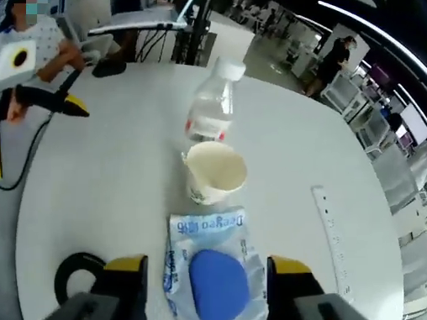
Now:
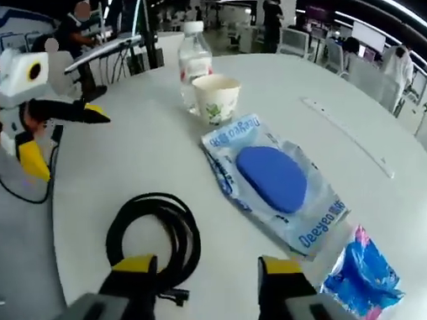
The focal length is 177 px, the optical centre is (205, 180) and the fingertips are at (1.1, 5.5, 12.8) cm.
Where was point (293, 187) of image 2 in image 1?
[229, 307]
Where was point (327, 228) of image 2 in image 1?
out of view
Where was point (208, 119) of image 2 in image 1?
[190, 194]
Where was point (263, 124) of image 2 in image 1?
[245, 226]
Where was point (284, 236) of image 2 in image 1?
out of view
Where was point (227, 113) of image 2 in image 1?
[210, 202]
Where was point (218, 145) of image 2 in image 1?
[183, 232]
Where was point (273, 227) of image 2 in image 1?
out of view
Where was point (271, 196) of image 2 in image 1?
[201, 309]
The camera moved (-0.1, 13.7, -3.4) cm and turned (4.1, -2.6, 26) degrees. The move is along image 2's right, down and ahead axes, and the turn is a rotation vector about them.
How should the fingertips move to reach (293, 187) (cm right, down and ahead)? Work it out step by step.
Same point in image 1: (229, 307)
Lens distortion: too large to triangulate
Depth by eye ~ 20.0 cm
Right of the camera ~ 11.0 cm
Down from the camera ~ 0.8 cm
Offset = (right, down, depth) - fingertips = (11.0, 0.8, 20.0) - (1.1, 5.5, 12.8) = (9.9, -4.7, 7.2) cm
Would the fingertips close on that exact spot? no
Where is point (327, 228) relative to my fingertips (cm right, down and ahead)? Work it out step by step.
Same point in image 1: out of view, so can't triangulate
Depth by eye ~ 15.6 cm
Right of the camera ~ 13.5 cm
Down from the camera ~ 5.2 cm
Offset = (right, down, depth) - fingertips = (13.5, 5.2, 15.6) - (1.1, 5.5, 12.8) = (12.4, -0.3, 2.8) cm
Would the fingertips close on that exact spot? no
